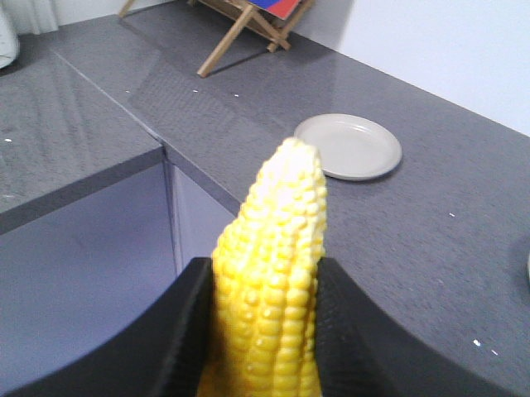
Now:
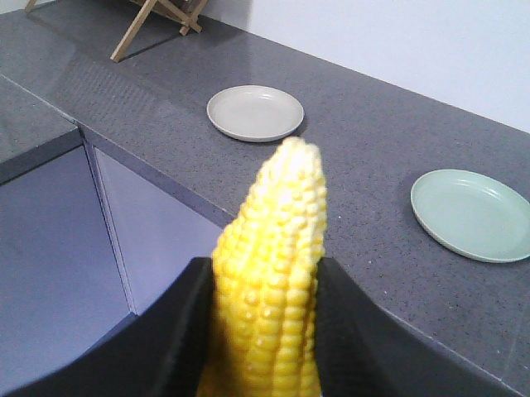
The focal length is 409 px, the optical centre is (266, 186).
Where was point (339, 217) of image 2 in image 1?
[439, 282]
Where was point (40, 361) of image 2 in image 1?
hidden
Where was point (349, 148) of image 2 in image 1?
[451, 196]
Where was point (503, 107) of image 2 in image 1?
out of view
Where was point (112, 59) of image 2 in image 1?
[199, 74]
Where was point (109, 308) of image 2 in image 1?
hidden
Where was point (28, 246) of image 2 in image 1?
[100, 255]
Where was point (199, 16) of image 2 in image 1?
[290, 32]
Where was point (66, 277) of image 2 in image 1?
[130, 287]
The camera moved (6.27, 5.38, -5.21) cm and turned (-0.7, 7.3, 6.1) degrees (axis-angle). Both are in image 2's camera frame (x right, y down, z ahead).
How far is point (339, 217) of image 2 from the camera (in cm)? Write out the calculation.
In image 1: (439, 282)
Lens distortion: small
Without the rotation = (439, 282) rotated by (0.7, -7.3, -6.1) degrees = (389, 257)
Shift in x = 389 - 339 = 50 px
Pixels from centre = 389 - 266 = 123 px
Depth = (focal length * move right - pixels from centre * move ahead) / shift = (409 * 6.27 - 123 * (-5.21)) / 50 = (2564.43 - (-640.83)) / 50 = 3205.26 / 50 = 64.1 cm
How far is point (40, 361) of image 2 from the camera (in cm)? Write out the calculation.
In image 1: hidden, so can't triangulate
Depth ~ 111.6 cm
